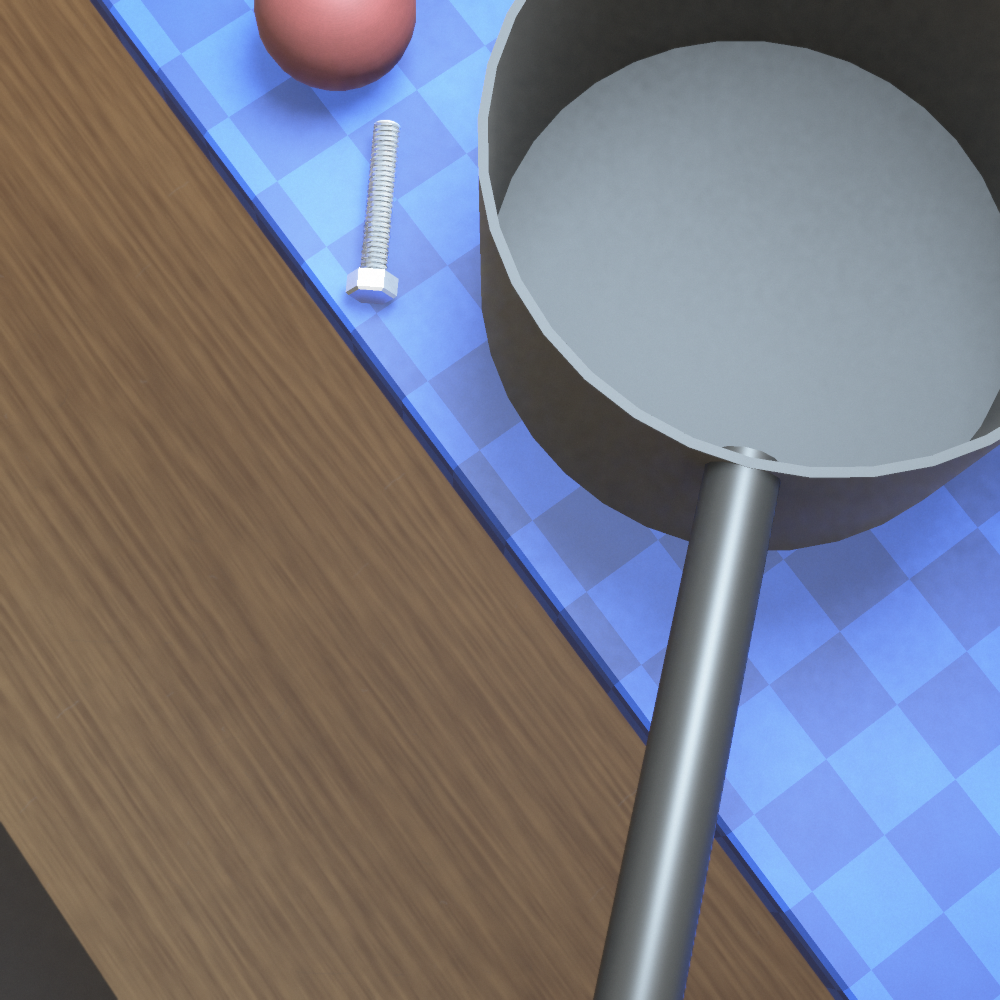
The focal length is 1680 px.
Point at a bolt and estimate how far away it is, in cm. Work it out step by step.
Pixel: (378, 220)
Endpoints: (370, 302), (387, 120)
Apparent size = sqrt((387 - 370)**2 + (302 - 120)**2) = 183 px
Actual size ~ 6.7 cm
Distance = focal length * actual size / apparent size = 1680 * 6.7 / 183 = 61.5 cm
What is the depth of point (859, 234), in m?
0.602
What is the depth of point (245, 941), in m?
1.274
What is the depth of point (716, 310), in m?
0.594
